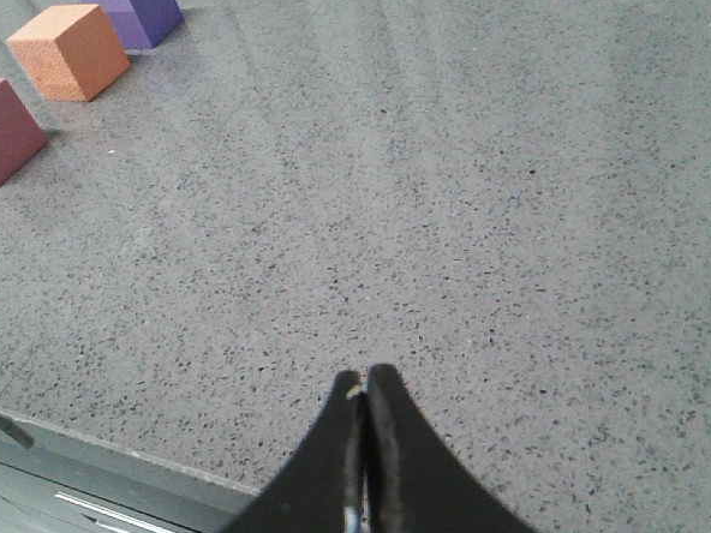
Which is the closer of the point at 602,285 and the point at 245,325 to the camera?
the point at 602,285

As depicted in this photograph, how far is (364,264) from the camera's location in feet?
1.062

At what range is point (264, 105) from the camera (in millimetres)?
462

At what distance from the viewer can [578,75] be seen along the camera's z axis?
0.401m

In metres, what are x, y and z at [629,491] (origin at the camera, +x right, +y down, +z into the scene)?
(0.100, 0.082, 0.219)

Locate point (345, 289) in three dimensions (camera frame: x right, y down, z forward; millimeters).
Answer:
(-5, 12, 314)

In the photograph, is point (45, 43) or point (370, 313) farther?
point (45, 43)

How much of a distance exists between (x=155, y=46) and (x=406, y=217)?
37.6cm

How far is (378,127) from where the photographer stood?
40.9 cm

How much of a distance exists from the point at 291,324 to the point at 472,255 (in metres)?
0.102

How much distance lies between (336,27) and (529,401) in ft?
1.307

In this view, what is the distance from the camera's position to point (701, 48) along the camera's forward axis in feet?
1.285

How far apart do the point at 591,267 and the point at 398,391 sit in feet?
0.718

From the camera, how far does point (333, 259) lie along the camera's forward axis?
0.331 m

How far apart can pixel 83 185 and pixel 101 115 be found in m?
0.098

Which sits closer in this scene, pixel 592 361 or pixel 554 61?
pixel 592 361

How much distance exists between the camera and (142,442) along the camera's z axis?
0.911 feet

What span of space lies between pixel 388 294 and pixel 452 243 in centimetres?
4.7

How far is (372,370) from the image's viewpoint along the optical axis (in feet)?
0.374

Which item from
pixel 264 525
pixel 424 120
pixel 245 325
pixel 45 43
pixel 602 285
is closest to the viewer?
pixel 264 525

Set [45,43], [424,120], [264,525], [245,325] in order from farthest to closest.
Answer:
1. [45,43]
2. [424,120]
3. [245,325]
4. [264,525]

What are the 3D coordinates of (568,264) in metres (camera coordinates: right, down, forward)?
(0.106, -0.001, 0.294)

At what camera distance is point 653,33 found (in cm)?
41.6
